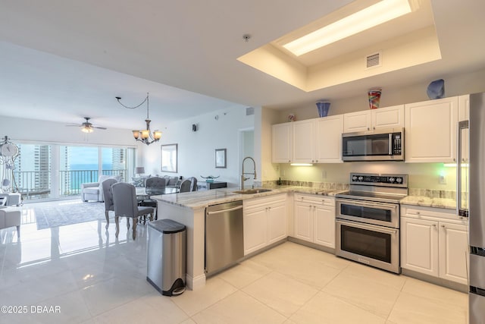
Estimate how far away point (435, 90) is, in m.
2.727
